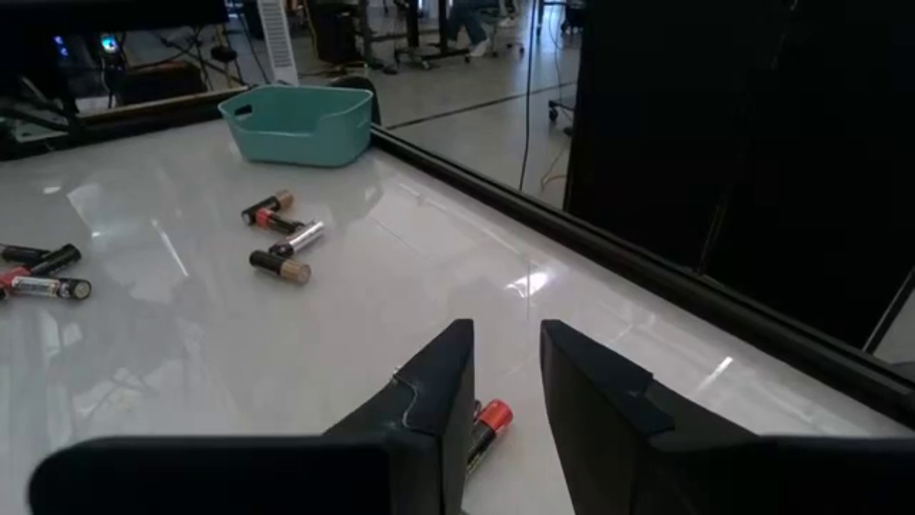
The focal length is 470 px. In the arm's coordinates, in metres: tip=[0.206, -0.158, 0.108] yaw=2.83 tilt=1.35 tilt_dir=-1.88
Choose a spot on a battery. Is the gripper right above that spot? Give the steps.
Battery: at (309, 233)
Where the gripper would land: below the image
Offset right in the image ~ -0.135 m
Offset up in the image ~ 0.239 m
Image right, in the arm's axes = (cos(yaw), sin(yaw)) = (cos(2.83), sin(2.83)) = (-0.952, 0.307)
Image up, in the arm's axes = (-sin(yaw), cos(yaw)) = (-0.307, -0.952)
Move = offset right * image right + offset up * image up = -0.135 * (-0.952, 0.307) + 0.239 * (-0.307, -0.952) = (0.055, -0.269) m
Goal = tip + move = (0.206, -0.158) + (0.055, -0.269) = (0.261, -0.427) m
Length of the move = sqrt(0.055**2 + (-0.269)**2) = 0.275 m
Lined up (within 0.02 m)? 0.275 >= 0.02, so no
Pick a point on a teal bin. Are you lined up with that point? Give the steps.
Teal bin: at (306, 140)
Where the gripper would land: below the image
Offset right in the image ~ -0.175 m
Offset up in the image ~ 0.388 m
Image right, in the arm's axes = (cos(yaw), sin(yaw)) = (cos(2.83), sin(2.83)) = (-0.952, 0.307)
Image up, in the arm's axes = (-sin(yaw), cos(yaw)) = (-0.307, -0.952)
Move = offset right * image right + offset up * image up = -0.175 * (-0.952, 0.307) + 0.388 * (-0.307, -0.952) = (0.047, -0.423) m
Goal = tip + move = (0.206, -0.158) + (0.047, -0.423) = (0.253, -0.581) m
Length of the move = sqrt(0.047**2 + (-0.423)**2) = 0.426 m
Lined up (within 0.02 m)? 0.426 >= 0.02, so no
